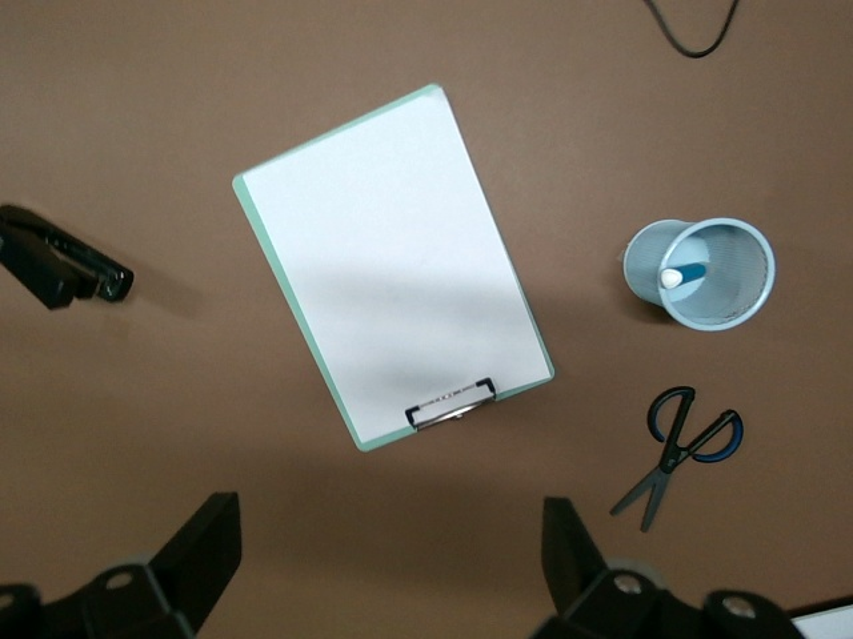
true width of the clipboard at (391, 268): 22.1cm
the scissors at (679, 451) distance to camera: 52.7cm
